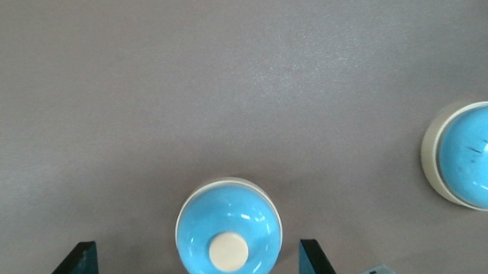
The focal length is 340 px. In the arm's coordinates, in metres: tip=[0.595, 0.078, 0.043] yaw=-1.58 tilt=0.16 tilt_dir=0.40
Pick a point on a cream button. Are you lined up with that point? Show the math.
Cream button: at (228, 249)
Going straight down, the gripper lands at: (201, 237)
Offset right in the picture ~ 0.013 m
Offset up in the picture ~ -0.006 m
Picture right, in the arm's axes = (cos(yaw), sin(yaw)) = (cos(-1.58), sin(-1.58)) = (-0.009, -1.000)
Picture up, in the arm's axes = (-sin(yaw), cos(yaw)) = (1.000, -0.009)
Move = offset right * picture right + offset up * picture up = 0.013 * (-0.009, -1.000) + (-0.006) * (1.000, -0.009) = (-0.006, -0.013) m
Goal = tip + move = (0.595, 0.078) + (-0.006, -0.013) = (0.589, 0.065) m
Distance to move = sqrt((-0.006)**2 + (-0.013)**2) = 0.014 m
Lined up (within 0.02 m)? 0.014 < 0.02, so yes
